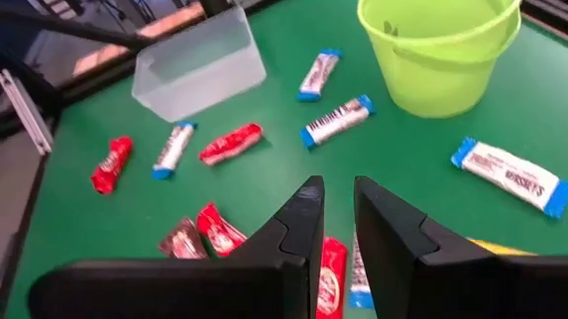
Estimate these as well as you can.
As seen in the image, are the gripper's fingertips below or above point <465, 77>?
Below
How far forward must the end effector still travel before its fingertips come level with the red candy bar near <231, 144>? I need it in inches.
10.7 inches
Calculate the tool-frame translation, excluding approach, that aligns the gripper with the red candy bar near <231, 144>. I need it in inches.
Left by 4.5 inches and down by 3.5 inches
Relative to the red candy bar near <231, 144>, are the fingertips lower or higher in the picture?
Lower
